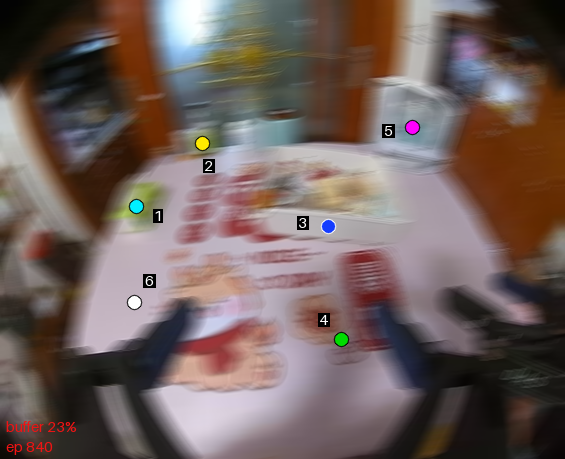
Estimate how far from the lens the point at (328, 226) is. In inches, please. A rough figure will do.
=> approximately 17 inches
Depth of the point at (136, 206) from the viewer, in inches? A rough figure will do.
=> approximately 18 inches
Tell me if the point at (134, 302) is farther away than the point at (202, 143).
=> no
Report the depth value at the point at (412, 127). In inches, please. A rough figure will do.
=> approximately 20 inches
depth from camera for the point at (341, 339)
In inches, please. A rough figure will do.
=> approximately 13 inches
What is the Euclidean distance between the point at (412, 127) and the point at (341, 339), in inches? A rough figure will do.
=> approximately 25 inches
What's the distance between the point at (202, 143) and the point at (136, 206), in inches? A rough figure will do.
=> approximately 12 inches
